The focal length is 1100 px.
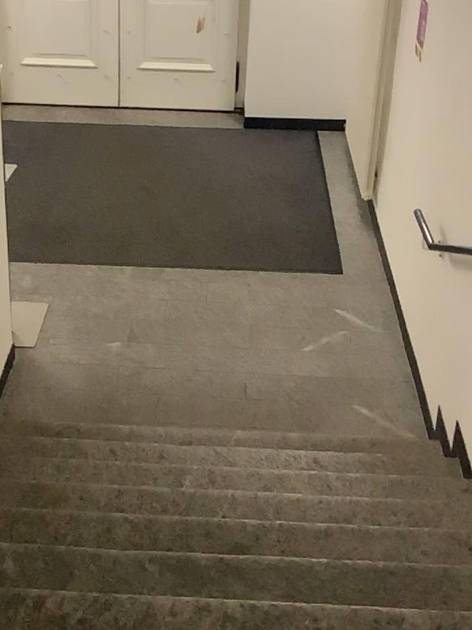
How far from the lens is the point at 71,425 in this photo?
450 cm

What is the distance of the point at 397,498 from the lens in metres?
3.65

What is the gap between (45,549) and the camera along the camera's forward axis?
2.92 meters

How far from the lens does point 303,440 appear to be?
4.42 meters

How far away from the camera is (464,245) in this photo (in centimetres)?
404

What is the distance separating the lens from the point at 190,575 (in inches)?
111

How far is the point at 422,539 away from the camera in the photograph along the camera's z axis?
126 inches
